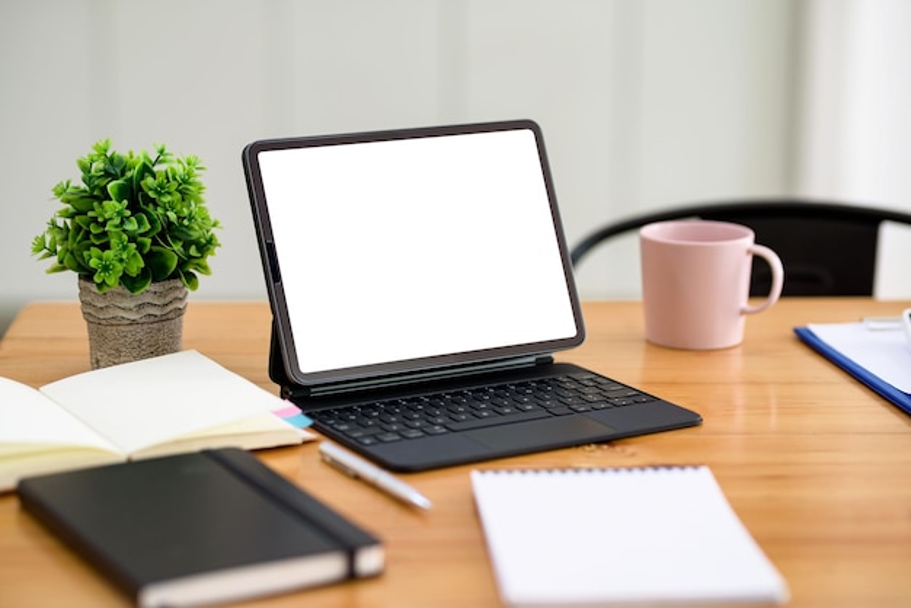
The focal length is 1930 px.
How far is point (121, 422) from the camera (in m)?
1.210
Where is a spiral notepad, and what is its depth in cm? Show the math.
Pixel: (620, 537)
Endpoints: (480, 520), (769, 560)
Span in pixels = sqrt((769 - 480)**2 + (560 - 520)**2) = 292 px
True span ~ 16.1 cm
Distance from the camera = focal length * true span / span in pixels = 1930 * 16.1 / 292 = 106.4 cm
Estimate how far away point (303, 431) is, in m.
1.235
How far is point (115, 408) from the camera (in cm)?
123.2
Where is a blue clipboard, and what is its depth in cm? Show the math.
Pixel: (856, 370)
Endpoints: (795, 328), (910, 406)
Span in pixels = sqrt((910 - 795)**2 + (406 - 328)**2) = 139 px
True span ~ 10.0 cm
Distance from the camera = focal length * true span / span in pixels = 1930 * 10.0 / 139 = 138.8 cm
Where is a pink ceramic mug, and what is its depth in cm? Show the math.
Pixel: (700, 282)
Endpoints: (652, 342), (744, 226)
Span in pixels = sqrt((744 - 652)**2 + (342 - 226)**2) = 148 px
True span ~ 11.3 cm
Distance from the camera = focal length * true span / span in pixels = 1930 * 11.3 / 148 = 147.4 cm
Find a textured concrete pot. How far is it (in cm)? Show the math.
Pixel: (133, 322)
Endpoints: (89, 328), (182, 314)
Span in pixels = sqrt((182 - 89)**2 + (328 - 314)**2) = 94 px
True span ~ 6.6 cm
Distance from the camera = focal length * true span / span in pixels = 1930 * 6.6 / 94 = 135.5 cm
